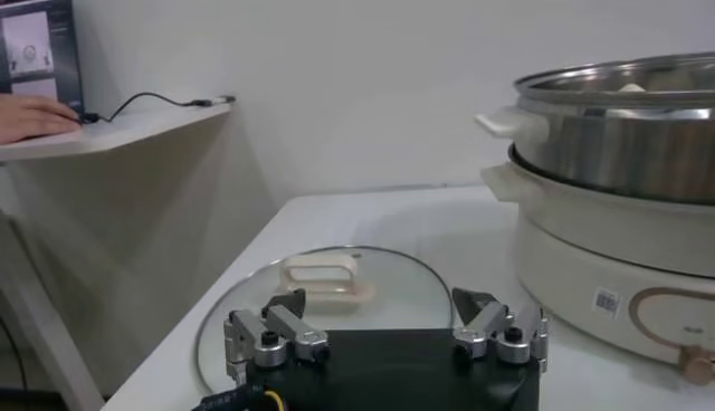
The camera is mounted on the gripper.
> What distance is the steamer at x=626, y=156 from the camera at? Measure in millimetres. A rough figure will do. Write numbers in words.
Two hundred fifty-five millimetres
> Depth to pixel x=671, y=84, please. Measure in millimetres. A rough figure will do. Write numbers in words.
Four hundred twenty-two millimetres
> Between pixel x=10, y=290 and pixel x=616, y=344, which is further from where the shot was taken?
Pixel x=10, y=290
